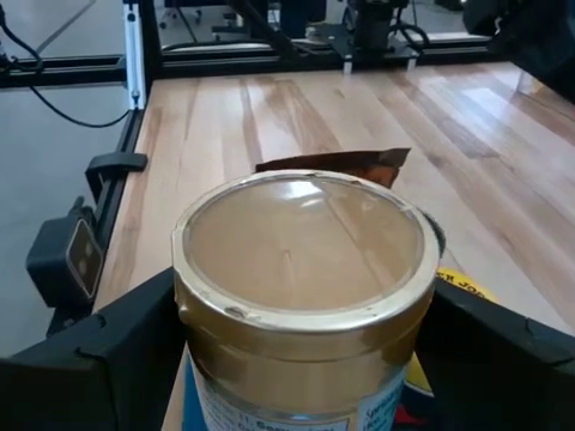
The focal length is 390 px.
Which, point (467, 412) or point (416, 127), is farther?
point (416, 127)

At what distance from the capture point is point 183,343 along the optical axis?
0.311 ft

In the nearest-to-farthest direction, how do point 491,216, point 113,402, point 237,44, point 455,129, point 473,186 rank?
point 113,402 < point 491,216 < point 473,186 < point 455,129 < point 237,44

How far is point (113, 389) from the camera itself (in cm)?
6.0

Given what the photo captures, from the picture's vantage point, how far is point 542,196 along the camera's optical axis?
385mm

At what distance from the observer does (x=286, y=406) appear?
0.251 feet

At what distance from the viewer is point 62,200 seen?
1.696m

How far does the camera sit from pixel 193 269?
3.07 inches

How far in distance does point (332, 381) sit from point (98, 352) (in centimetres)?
4.2

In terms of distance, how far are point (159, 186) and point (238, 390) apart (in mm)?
332

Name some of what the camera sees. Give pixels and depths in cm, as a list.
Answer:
- jar (306, 298): 7.9 cm

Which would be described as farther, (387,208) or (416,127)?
(416,127)

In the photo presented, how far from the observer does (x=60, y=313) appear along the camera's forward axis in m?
0.252

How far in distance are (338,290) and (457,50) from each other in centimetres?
72.7

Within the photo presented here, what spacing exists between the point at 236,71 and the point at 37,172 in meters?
1.706

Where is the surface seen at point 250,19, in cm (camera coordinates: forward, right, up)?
(57.8, -5.5, 29.2)

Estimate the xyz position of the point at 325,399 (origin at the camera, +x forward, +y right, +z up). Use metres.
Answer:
(0.076, 0.007, -0.036)

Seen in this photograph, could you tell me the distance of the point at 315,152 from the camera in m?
0.439
